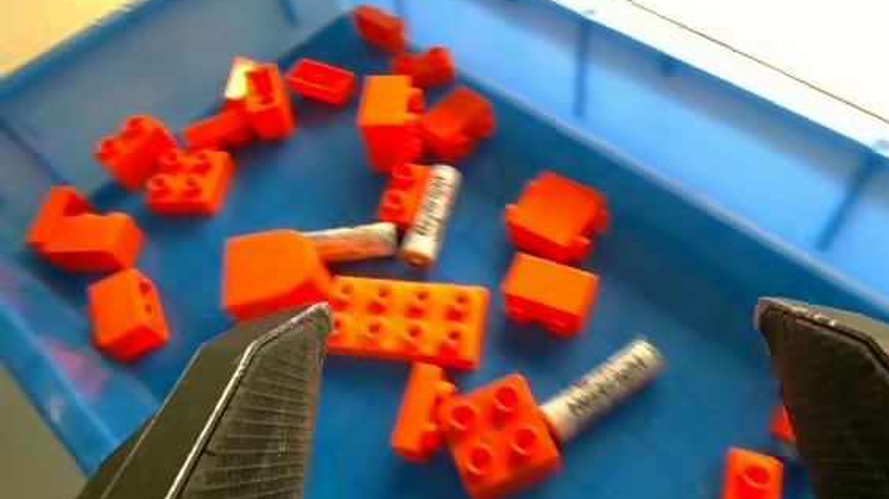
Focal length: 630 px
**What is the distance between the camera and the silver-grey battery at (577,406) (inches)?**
The camera is 7.9 inches from the silver-grey battery at (577,406).

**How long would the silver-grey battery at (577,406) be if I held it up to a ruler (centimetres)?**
Roughly 4.4 centimetres.

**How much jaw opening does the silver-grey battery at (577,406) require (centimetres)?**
That'd be about 1.3 centimetres.

